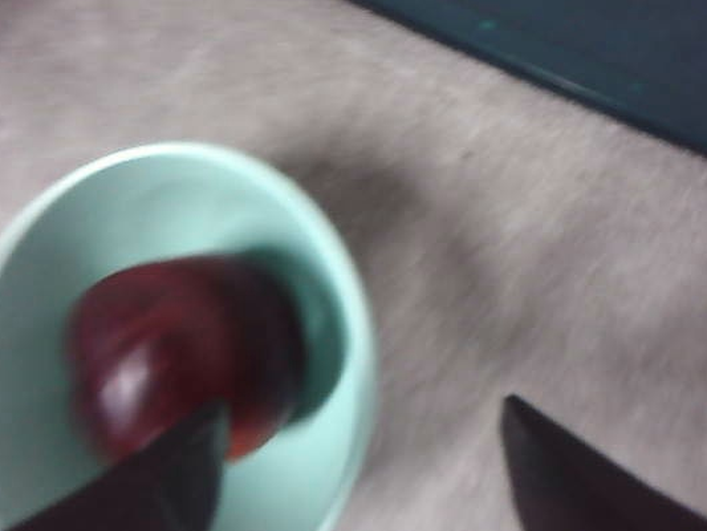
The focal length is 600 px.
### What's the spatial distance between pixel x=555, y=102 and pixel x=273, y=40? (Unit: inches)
3.9 inches

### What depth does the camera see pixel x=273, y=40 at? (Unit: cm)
21.5 centimetres

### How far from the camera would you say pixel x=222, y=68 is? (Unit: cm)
22.0 centimetres

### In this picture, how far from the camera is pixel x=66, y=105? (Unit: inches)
9.4 inches

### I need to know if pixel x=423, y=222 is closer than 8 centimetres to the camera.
No

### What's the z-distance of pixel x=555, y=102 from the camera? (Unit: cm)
18.3 centimetres

